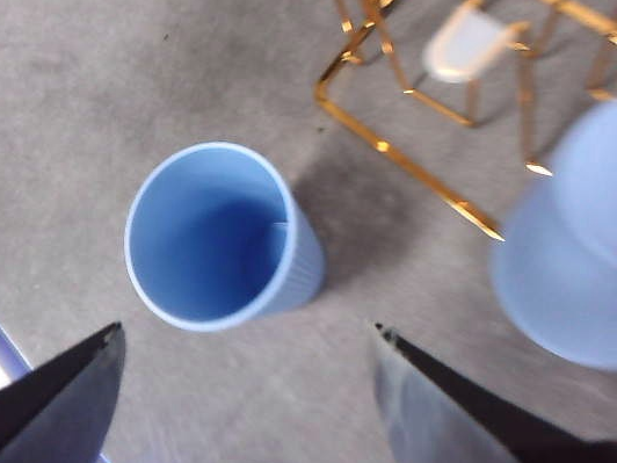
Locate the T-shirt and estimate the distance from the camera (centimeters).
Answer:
I'd need a view that shows the T-shirt, and this one doesn't.
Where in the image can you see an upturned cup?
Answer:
571,260
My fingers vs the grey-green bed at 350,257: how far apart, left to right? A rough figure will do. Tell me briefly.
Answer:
There isn't a grey-green bed in this view.
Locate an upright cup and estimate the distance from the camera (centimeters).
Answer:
217,238, 30cm
